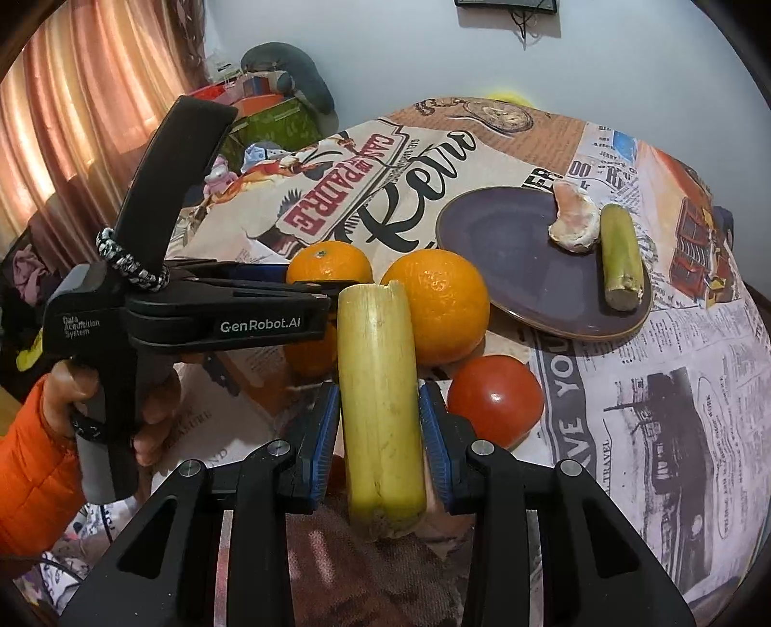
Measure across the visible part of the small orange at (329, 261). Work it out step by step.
Real size ≈ 5.6 cm
Edges: (290, 262), (368, 261)
Size in the image = √((368 − 290)² + (262 − 261)²) = 78 px
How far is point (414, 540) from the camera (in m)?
0.108
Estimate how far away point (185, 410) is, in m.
0.154
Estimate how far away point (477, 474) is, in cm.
6.9
